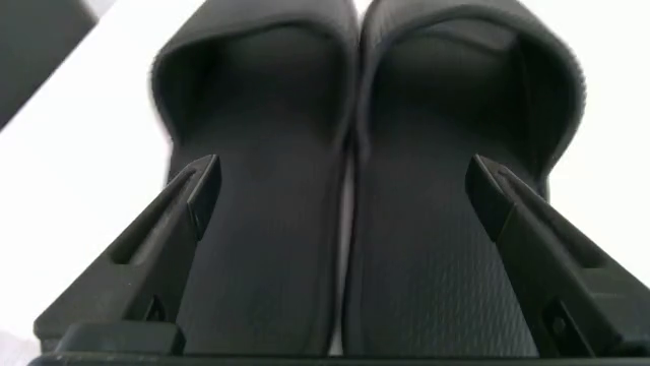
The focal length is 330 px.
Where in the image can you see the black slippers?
[264, 244]

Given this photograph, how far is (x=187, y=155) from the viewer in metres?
0.208
